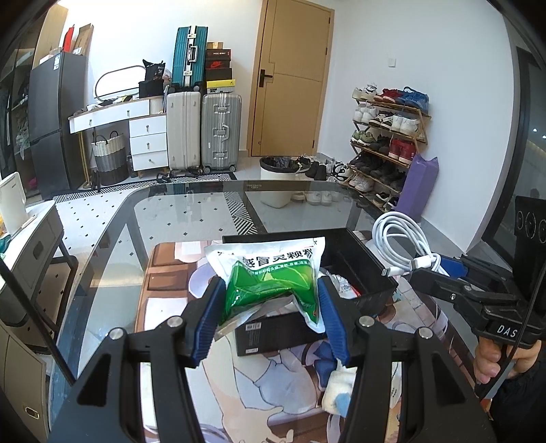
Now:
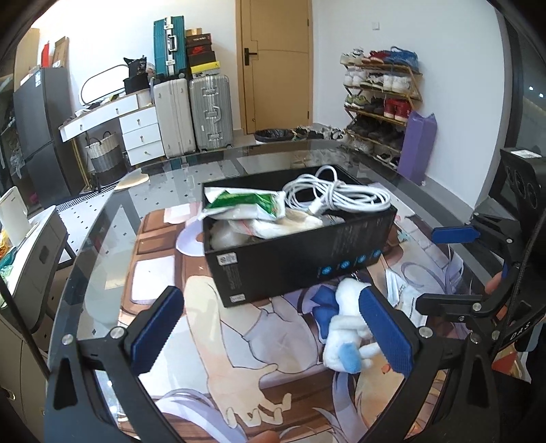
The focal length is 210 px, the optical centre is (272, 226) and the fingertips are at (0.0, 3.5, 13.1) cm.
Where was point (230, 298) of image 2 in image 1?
[245, 351]
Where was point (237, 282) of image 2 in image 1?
[255, 341]
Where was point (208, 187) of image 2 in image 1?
[230, 243]
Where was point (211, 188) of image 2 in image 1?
[233, 244]
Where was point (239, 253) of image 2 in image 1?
[264, 321]
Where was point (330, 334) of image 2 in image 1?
[329, 385]
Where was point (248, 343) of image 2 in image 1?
[259, 388]
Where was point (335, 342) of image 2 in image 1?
[333, 392]
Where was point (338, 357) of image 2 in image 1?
[334, 404]
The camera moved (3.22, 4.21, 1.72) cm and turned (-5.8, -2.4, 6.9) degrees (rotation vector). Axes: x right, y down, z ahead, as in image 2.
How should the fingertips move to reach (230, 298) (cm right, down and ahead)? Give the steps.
Match in image 1: (245, 351)
Lens distortion: large, but it has little effect on this depth
Without the rotation = (245, 351) rotated by (5.8, 2.4, -6.9) degrees = (268, 325)
Disparity in x = 268 - 230 = 38 px
Pixels from centre = 268 - 272 = -4 px
Depth = (focal length × move right - pixels from centre × move ahead) / disparity = (210 × 3.22 - (-4) × 1.72) / 38 = (676.2 - (-6.88)) / 38 = 683.08 / 38 = 18.0 cm
Right of the camera ≈ -3.8 cm
Down from the camera ≈ 6.5 cm
Offset = (right, down, depth) - fingertips = (-3.8, 6.5, 18.0) - (0.0, 3.5, 13.1) = (-3.8, 3.0, 4.9) cm
Between the fingers? no
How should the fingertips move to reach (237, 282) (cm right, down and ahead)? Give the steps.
Match in image 1: (255, 341)
Lens distortion: large, but it has little effect on this depth
Without the rotation = (255, 341) rotated by (5.8, 2.4, -6.9) degrees = (276, 315)
Disparity in x = 276 - 237 = 39 px
Pixels from centre = 276 - 272 = 4 px
Depth = (focal length × move right - pixels from centre × move ahead) / disparity = (210 × 3.22 - 4 × 1.72) / 39 = (676.2 - 6.88) / 39 = 669.32 / 39 = 17.2 cm
Right of the camera = (x - centre x) × depth / focal length = (237 - 272) × 17.2 / 210 = -2.9 cm
Down from the camera = (y - centre y) × depth / focal length = (282 - 226) × 17.2 / 210 = 4.6 cm
Offset = (right, down, depth) - fingertips = (-2.9, 4.6, 17.2) - (0.0, 3.5, 13.1) = (-2.9, 1.1, 4.1) cm
Between the fingers? no
